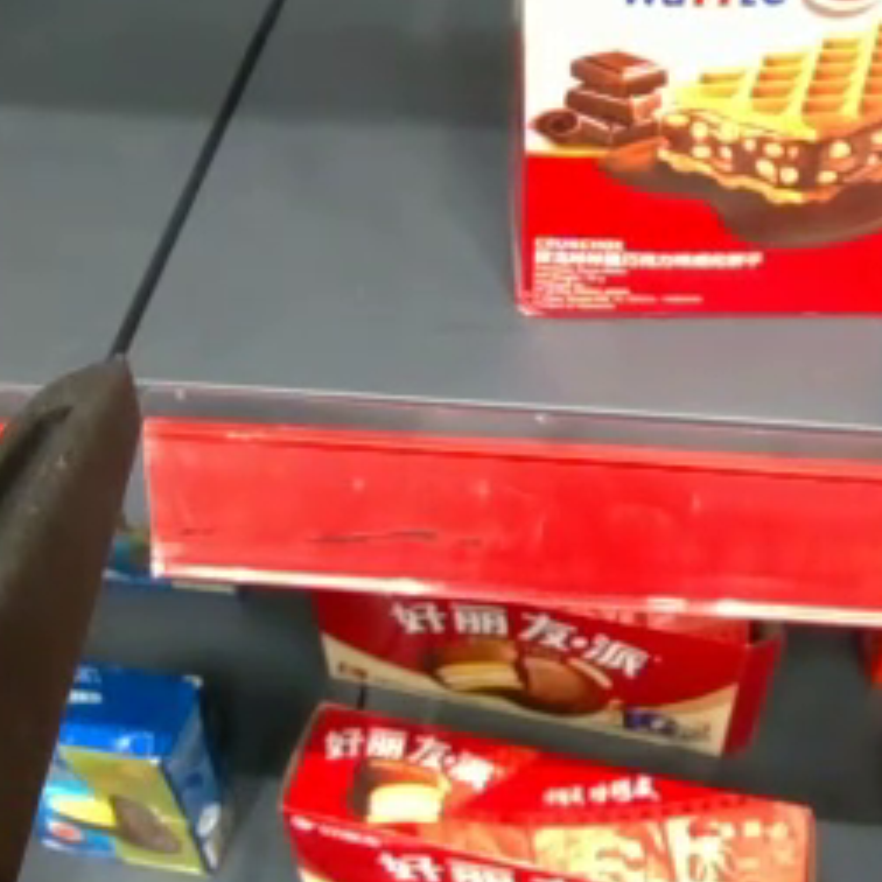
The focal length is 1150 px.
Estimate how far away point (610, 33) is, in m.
0.24
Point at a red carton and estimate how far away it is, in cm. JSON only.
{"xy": [614, 873], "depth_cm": 50.6}
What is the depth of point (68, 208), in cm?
33.9
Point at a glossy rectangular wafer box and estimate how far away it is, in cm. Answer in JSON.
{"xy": [652, 677], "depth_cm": 61.5}
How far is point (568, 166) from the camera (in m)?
0.27
